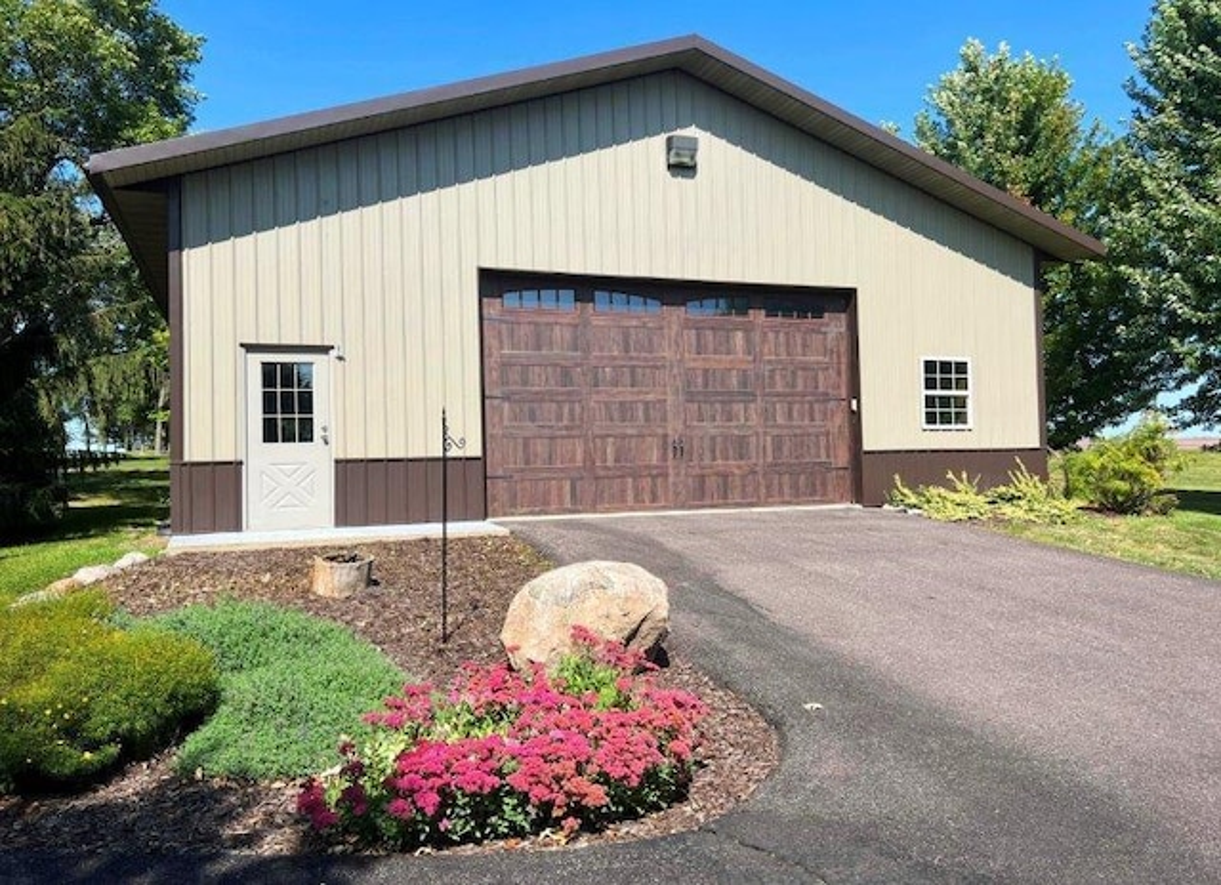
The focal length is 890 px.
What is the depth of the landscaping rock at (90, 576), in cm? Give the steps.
Edges: (73, 580), (113, 568)
Real size ≈ 35.2 cm
Size in the image = √((113 − 73)² + (580 − 568)²) = 42 px
Distance = focal length × real size ÷ size in the image = 890 × 35.2 ÷ 42 = 745.9 cm
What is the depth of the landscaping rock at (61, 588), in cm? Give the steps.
Edges: (43, 594), (78, 581)
Real size ≈ 29.9 cm
Size in the image = √((78 − 43)² + (594 − 581)²) = 37 px
Distance = focal length × real size ÷ size in the image = 890 × 29.9 ÷ 37 = 719.2 cm
